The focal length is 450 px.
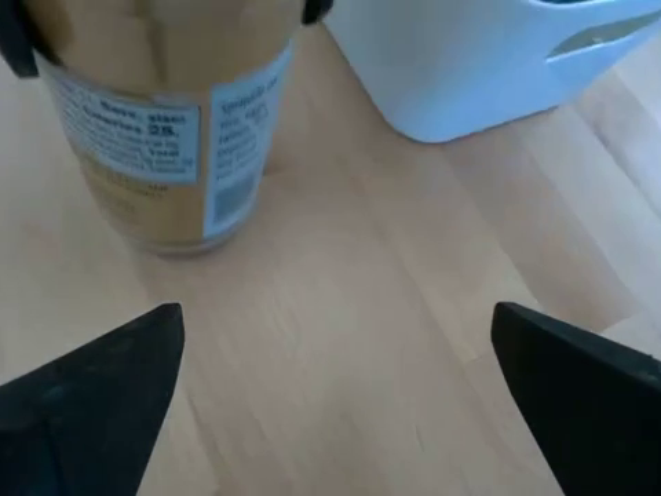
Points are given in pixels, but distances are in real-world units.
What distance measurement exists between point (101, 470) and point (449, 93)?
16.6 centimetres

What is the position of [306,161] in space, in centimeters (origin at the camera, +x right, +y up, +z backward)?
(-1.0, 3.6, -18.9)

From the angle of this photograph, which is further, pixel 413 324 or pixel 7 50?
pixel 413 324

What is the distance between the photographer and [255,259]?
16.5 cm

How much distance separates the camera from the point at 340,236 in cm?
17.8

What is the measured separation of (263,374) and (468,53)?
0.428 ft

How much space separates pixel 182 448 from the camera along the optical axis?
0.442 ft

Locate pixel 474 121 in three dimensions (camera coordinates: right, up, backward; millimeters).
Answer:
(64, 57, -205)

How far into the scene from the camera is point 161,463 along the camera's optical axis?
0.132 meters

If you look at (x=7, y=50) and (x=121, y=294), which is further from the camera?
(x=121, y=294)

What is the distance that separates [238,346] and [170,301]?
0.028m

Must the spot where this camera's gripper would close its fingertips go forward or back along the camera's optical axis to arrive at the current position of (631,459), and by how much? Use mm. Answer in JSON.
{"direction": "back", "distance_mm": 35}

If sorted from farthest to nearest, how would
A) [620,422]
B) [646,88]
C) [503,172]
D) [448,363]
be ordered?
[646,88] → [503,172] → [448,363] → [620,422]

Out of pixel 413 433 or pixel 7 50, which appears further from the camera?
pixel 413 433

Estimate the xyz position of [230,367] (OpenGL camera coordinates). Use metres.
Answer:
(-0.033, -0.040, -0.148)

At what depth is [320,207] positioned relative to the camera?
181mm

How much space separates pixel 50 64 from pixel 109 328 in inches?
3.52

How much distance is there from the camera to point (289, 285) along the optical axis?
0.541 ft

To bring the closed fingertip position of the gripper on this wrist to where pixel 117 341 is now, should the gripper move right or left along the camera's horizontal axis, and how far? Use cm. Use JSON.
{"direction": "left", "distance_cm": 4.2}

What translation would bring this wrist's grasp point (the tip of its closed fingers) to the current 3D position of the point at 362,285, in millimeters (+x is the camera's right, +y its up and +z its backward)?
(8, 4, -63)

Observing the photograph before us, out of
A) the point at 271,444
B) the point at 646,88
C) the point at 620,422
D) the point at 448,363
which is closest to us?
the point at 620,422

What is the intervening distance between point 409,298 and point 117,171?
0.373 feet

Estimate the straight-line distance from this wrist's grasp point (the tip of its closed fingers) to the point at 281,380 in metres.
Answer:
0.053

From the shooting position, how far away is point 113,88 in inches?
3.23

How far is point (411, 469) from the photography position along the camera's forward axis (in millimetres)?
150

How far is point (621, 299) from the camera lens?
0.201 m

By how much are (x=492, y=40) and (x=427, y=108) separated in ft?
0.132
